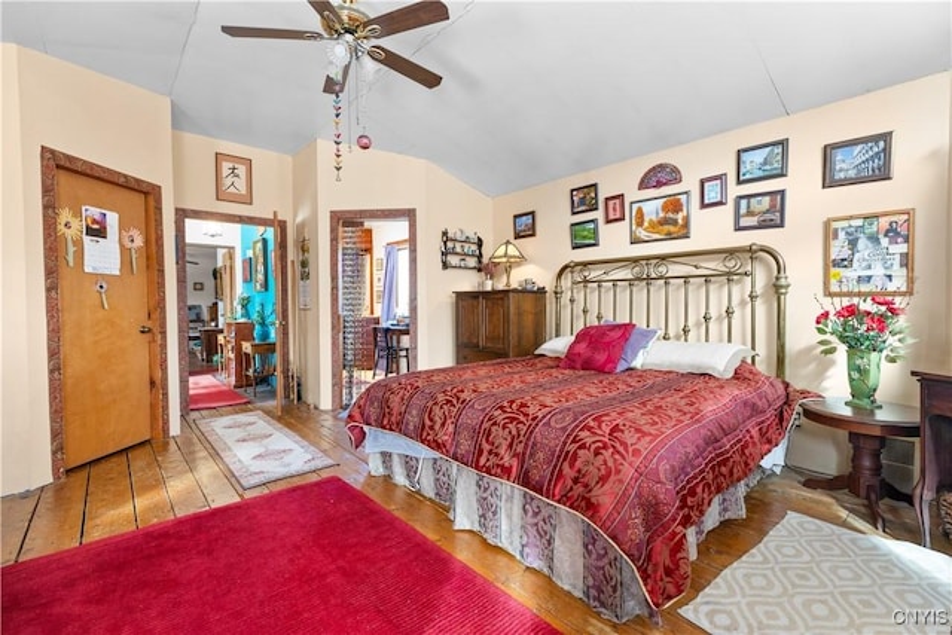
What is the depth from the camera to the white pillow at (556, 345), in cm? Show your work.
Edge pixels: (534, 352), (573, 341)
Physical span parallel to the image plane ≈ 31.7 cm
Span in pixels = √((573 − 534)² + (352 − 341)²) = 41 px
Focal length ≈ 420 px
Depth = focal length × physical span / span in pixels = 420 × 31.7 / 41 = 324.7 cm
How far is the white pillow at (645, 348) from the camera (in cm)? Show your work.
Edge pixels: (644, 327), (639, 367)
Physical span parallel to the image plane ≈ 27.5 cm
Span in pixels = √((644 − 639)² + (367 − 327)²) = 40 px
Depth = focal length × physical span / span in pixels = 420 × 27.5 / 40 = 288.8 cm
